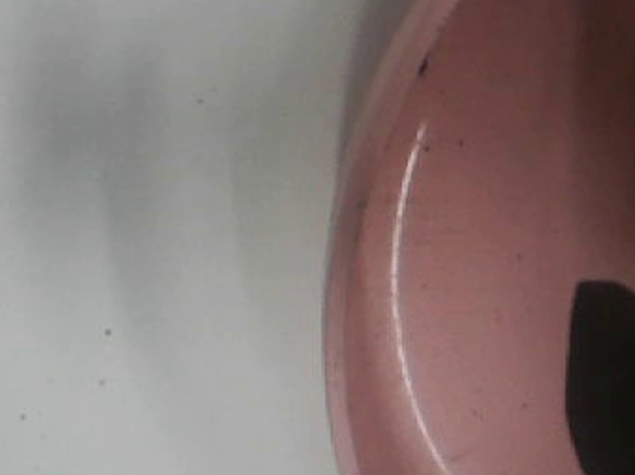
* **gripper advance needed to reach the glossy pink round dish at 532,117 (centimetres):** 5.3
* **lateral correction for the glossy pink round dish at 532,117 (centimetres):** right 5.1
